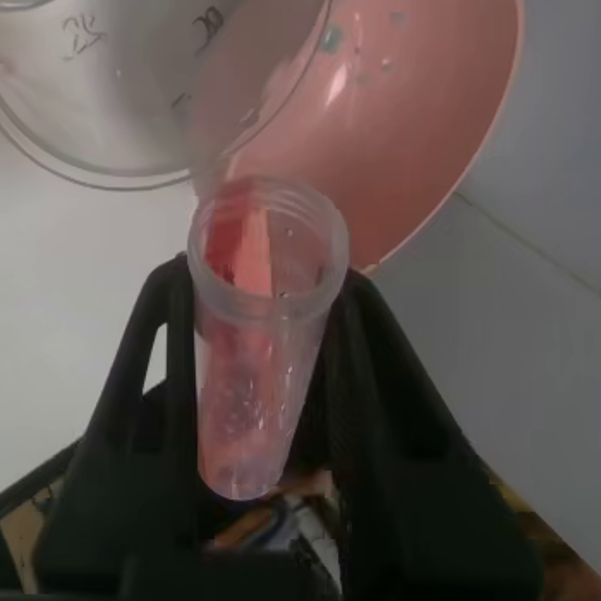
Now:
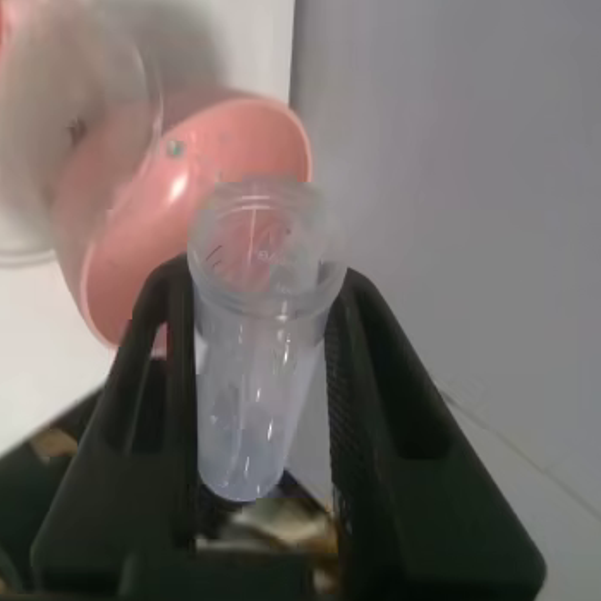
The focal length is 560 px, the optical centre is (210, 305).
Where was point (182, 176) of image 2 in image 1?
[341, 72]
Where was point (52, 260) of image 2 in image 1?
[185, 180]
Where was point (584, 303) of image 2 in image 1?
out of view
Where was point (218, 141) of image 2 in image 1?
[388, 22]
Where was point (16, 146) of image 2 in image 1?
[139, 42]
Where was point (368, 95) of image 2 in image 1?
out of view
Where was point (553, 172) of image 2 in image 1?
out of view
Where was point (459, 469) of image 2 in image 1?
on the gripper
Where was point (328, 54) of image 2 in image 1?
out of view
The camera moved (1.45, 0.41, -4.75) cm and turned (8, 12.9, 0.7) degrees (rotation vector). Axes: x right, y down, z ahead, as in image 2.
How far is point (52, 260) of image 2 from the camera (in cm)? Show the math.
In image 1: (185, 180)
Lens distortion: small
With the camera's turn undone = (185, 180) rotated by (-8, -12.9, -0.7) degrees = (56, 259)
Disparity in x = 56 − 52 = 4 px, too small to triangulate
Depth ≈ 32.5 cm
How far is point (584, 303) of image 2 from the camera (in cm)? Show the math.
In image 1: out of view, so can't triangulate
Depth ≈ 29.2 cm
